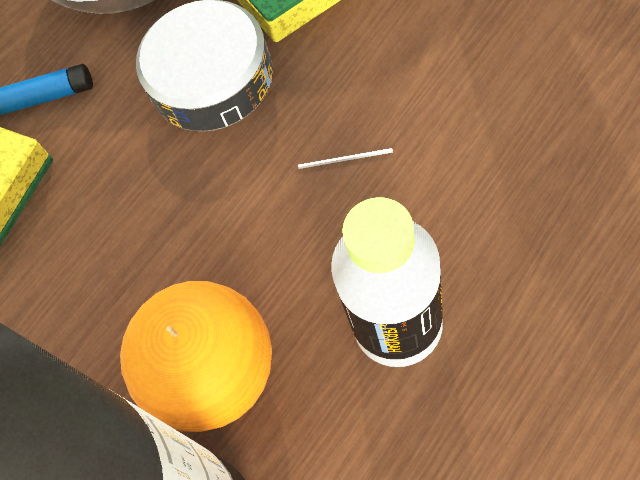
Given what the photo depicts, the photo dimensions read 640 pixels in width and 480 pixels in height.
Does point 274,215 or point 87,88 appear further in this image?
point 87,88

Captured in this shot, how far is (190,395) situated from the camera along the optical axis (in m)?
0.389

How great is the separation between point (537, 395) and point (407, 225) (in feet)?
0.483

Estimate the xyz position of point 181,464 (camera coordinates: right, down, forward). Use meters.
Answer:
(-0.053, 0.086, 0.308)

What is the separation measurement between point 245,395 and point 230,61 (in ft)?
0.707

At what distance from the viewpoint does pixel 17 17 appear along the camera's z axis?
0.594 m

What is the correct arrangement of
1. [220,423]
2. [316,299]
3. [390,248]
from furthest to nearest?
1. [316,299]
2. [220,423]
3. [390,248]

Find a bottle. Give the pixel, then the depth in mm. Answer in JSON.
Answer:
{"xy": [389, 283], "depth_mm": 351}

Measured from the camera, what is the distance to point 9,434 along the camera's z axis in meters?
0.198

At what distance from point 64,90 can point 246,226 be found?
0.166 meters

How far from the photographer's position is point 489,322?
44.5 centimetres

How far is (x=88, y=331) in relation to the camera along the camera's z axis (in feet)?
1.577

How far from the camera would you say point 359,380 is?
0.443m

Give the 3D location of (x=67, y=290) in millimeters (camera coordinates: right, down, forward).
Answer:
(-155, 31, 494)

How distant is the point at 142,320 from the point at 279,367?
8.9 centimetres

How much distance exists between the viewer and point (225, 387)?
0.392 metres

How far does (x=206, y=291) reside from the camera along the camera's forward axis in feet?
1.343

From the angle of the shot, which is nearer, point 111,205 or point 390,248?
point 390,248
